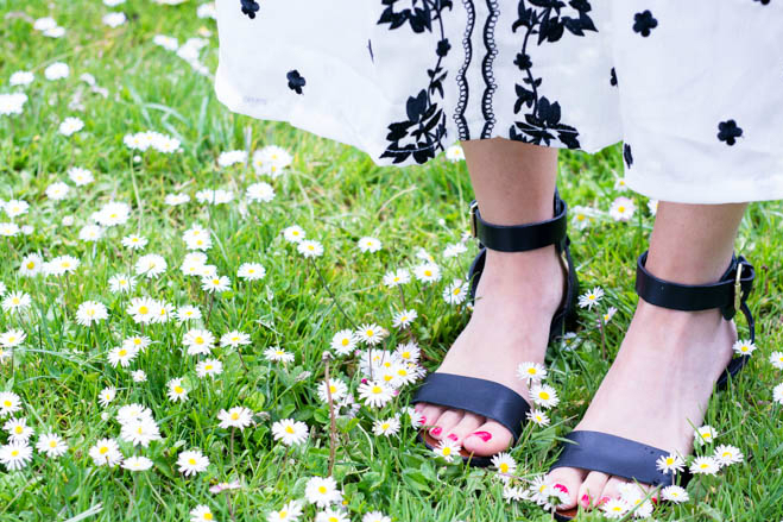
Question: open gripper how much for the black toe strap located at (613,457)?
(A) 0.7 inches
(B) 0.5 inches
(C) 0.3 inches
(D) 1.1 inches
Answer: D

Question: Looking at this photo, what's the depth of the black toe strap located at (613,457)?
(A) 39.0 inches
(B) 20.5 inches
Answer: A

